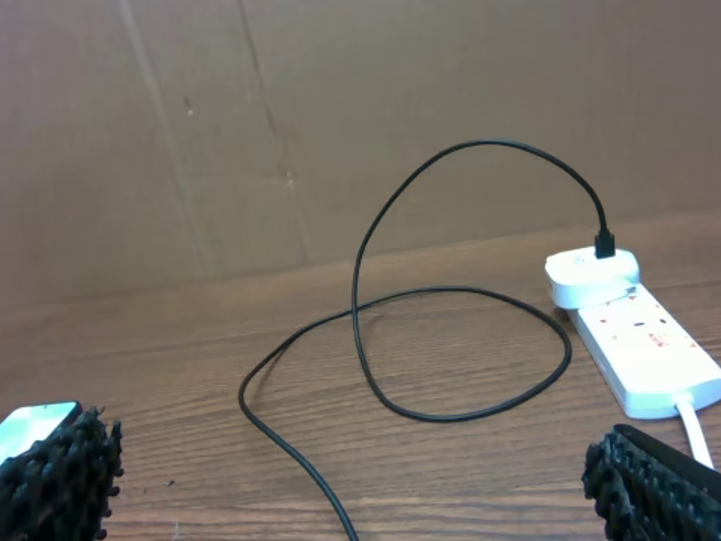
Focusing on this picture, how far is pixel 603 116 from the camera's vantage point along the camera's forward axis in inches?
21.24

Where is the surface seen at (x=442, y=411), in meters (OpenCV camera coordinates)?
(0.060, 0.103, 0.359)

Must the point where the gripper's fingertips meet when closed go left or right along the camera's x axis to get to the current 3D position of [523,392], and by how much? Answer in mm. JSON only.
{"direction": "right", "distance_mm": 118}

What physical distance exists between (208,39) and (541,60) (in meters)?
0.377

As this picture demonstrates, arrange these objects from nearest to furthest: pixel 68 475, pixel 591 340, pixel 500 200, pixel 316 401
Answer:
pixel 68 475
pixel 591 340
pixel 316 401
pixel 500 200

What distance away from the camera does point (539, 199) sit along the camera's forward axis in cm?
59.0

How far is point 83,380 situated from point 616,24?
2.199 ft

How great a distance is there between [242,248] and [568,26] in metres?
0.472

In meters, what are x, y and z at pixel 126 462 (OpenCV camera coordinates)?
(-0.185, 0.152, 0.387)

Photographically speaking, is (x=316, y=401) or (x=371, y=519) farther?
(x=316, y=401)

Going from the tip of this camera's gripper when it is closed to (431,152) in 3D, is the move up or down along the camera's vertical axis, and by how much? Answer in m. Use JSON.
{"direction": "up", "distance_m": 0.175}

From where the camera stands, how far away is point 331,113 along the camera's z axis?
0.577 m

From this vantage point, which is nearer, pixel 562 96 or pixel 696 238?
pixel 696 238

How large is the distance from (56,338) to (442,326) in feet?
1.645

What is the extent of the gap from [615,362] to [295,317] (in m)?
0.319

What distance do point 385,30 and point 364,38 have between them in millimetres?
24

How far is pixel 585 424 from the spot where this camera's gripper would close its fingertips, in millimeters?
273

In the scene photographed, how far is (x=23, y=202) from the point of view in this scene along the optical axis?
68.2 centimetres

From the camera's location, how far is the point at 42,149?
647 mm

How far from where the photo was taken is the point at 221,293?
639mm

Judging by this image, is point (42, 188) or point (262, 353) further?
point (42, 188)

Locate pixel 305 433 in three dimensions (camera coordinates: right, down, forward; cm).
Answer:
(-4.2, 12.4, 37.1)

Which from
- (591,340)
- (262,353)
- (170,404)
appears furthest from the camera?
(262,353)

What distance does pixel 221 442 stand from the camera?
38.2cm

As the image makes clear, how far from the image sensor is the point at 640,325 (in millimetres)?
352

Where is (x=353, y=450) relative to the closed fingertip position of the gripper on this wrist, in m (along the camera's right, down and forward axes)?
(-0.006, 0.092, 0.249)

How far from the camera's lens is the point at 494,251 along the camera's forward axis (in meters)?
0.570
